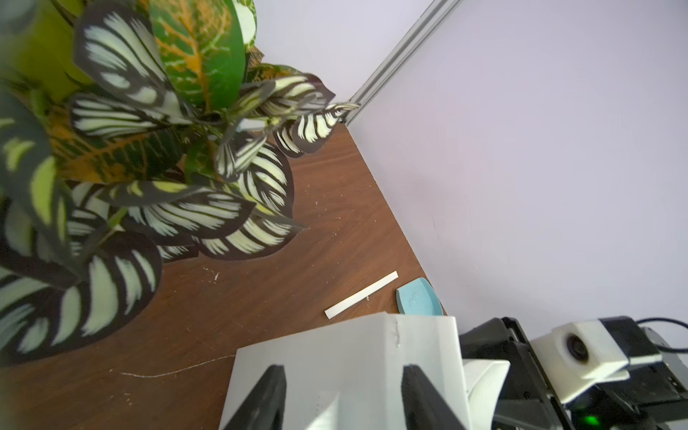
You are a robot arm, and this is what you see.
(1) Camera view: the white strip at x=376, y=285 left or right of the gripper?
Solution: right
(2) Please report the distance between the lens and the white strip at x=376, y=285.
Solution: 507 millimeters
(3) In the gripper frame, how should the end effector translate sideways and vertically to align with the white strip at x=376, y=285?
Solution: right: 67 millimeters, then down: 232 millimeters
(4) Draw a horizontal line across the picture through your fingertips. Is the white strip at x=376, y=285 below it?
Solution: no
